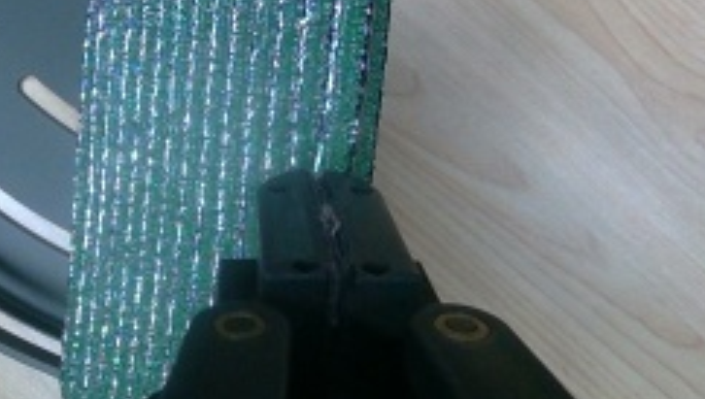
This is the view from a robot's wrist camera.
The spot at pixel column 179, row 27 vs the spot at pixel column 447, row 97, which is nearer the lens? the spot at pixel column 179, row 27
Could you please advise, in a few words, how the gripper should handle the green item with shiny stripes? Grip it gently by its edge.
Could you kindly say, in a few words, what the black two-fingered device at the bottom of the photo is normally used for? Grasping and holding objects.
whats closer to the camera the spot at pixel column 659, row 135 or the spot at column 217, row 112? the spot at column 217, row 112
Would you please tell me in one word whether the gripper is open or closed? Closed
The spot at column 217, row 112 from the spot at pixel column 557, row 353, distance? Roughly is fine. 0.16 m
